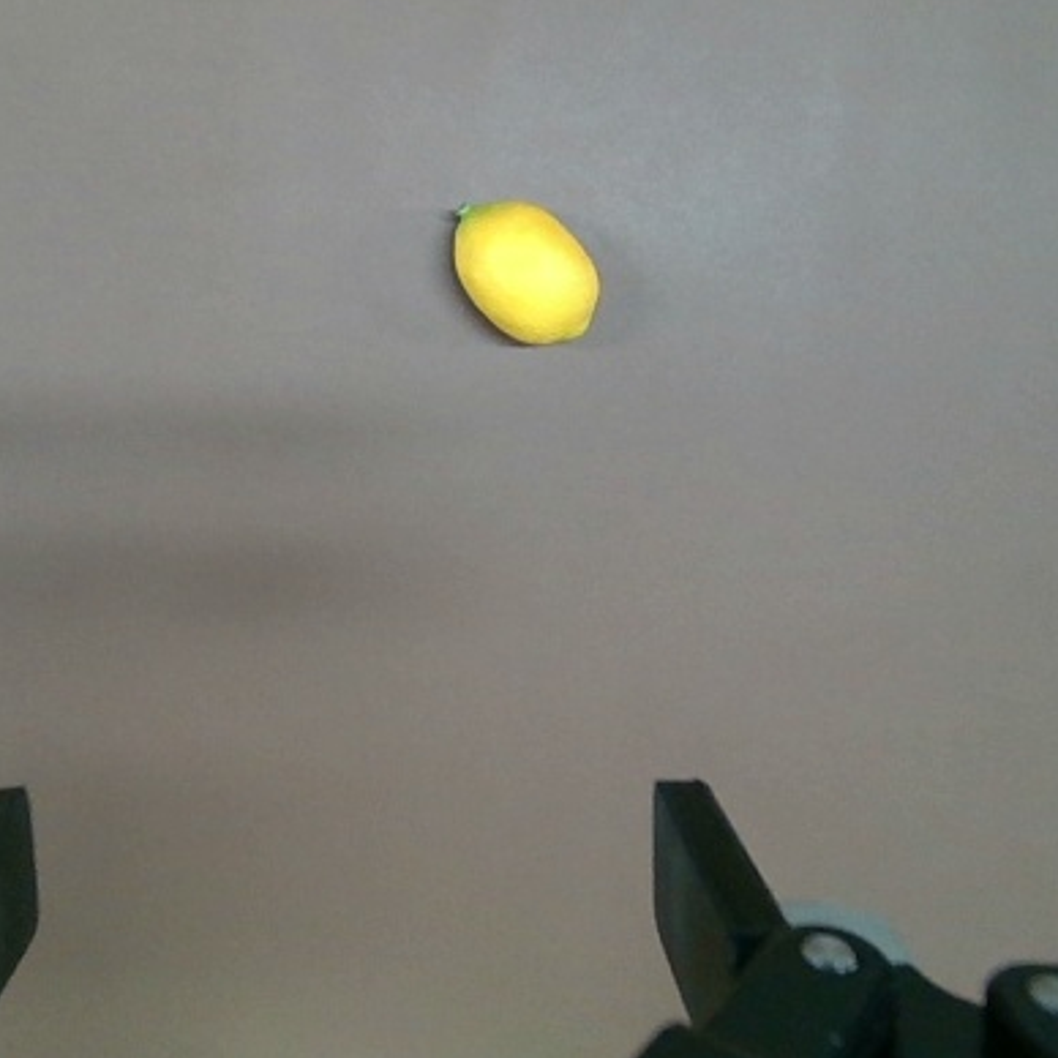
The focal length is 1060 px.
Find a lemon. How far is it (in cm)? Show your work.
Pixel: (527, 271)
Opposite edges: (526, 203), (526, 342)
Size in the image = 342 - 203 = 139 px
True size: about 7.4 cm
Distance from the camera = focal length * true size / size in the image = 1060 * 7.4 / 139 = 56.4 cm
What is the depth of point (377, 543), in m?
0.62
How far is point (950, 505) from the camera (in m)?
0.61
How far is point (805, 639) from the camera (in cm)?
62.4
